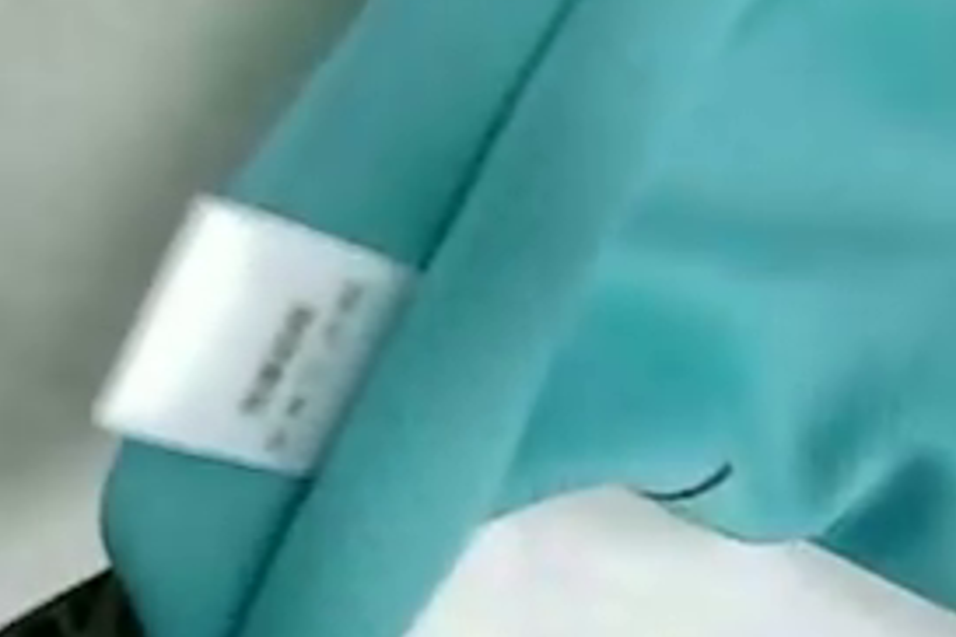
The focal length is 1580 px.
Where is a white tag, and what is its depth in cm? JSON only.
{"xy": [267, 313], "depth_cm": 10.7}
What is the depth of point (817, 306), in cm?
14.5
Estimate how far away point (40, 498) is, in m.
0.16
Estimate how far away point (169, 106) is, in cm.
13.9
